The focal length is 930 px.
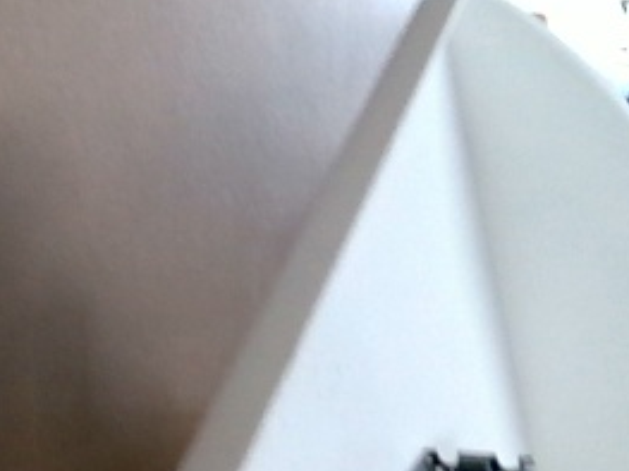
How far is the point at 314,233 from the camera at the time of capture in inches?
7.87

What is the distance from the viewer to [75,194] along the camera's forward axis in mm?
331

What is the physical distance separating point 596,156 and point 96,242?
0.172m

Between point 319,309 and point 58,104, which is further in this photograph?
point 58,104

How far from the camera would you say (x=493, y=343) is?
0.323 metres

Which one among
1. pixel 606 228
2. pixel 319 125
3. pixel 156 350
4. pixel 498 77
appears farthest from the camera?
pixel 319 125

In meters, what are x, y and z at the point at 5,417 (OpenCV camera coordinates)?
(-0.105, 0.061, 0.300)

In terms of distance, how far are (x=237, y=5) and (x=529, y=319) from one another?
196mm

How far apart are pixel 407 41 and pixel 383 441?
4.02 inches

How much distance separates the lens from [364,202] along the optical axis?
0.669ft

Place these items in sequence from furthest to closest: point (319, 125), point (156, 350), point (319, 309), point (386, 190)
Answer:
point (319, 125) > point (156, 350) > point (386, 190) > point (319, 309)

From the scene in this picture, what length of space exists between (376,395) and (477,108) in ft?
0.311

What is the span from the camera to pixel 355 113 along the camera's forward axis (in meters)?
0.567

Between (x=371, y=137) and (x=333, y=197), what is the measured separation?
0.020m

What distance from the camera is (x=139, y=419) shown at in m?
0.376

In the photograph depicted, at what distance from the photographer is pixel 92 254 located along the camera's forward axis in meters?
0.341

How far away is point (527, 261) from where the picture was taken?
322mm

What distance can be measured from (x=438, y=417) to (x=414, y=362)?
0.025 m

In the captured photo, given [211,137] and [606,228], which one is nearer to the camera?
[606,228]

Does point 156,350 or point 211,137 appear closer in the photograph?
point 156,350

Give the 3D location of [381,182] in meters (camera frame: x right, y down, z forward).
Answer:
(0.014, -0.011, 0.211)

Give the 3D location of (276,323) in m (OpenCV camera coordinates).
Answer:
(-0.008, 0.017, 0.183)

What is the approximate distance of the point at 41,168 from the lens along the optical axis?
12.33 inches
